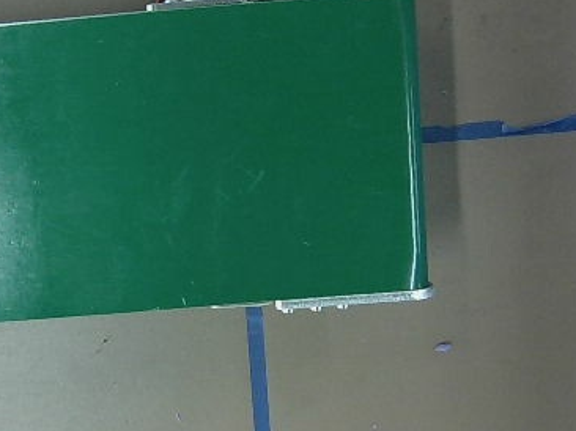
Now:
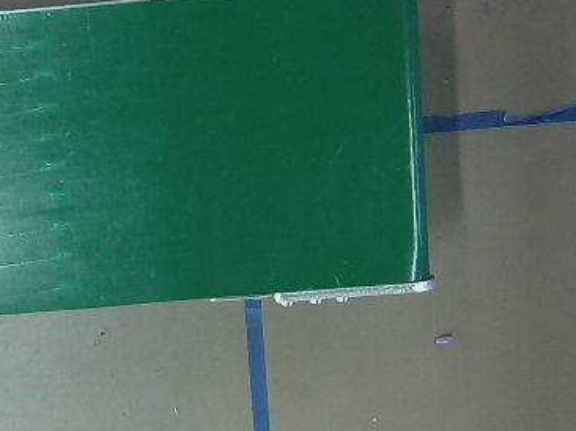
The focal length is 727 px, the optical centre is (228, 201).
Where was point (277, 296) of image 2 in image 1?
[278, 303]
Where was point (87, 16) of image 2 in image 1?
[92, 28]
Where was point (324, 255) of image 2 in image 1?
[325, 263]
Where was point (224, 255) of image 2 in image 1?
[225, 263]
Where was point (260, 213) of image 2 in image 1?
[261, 221]
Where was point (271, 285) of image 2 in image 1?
[272, 293]
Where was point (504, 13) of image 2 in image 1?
[501, 25]
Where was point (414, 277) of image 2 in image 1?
[413, 285]
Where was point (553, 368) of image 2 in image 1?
[551, 376]
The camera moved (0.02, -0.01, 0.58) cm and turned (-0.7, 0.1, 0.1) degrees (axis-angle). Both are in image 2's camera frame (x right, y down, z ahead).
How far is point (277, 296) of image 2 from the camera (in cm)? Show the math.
In image 1: (278, 303)
Lens distortion: small
Corrected for the turn = (278, 303) rotated by (0.7, -0.1, -0.1) degrees = (277, 294)
Disparity in y = 294 − 296 = -2 px, too small to triangulate
Depth ≈ 36.3 cm
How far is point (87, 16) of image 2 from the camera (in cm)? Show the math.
In image 1: (92, 28)
Lens distortion: small
Corrected for the turn = (92, 28) rotated by (0.7, -0.1, -0.1) degrees = (90, 19)
Disparity in x = 90 − 87 = 3 px, too small to triangulate
Depth ≈ 34.3 cm
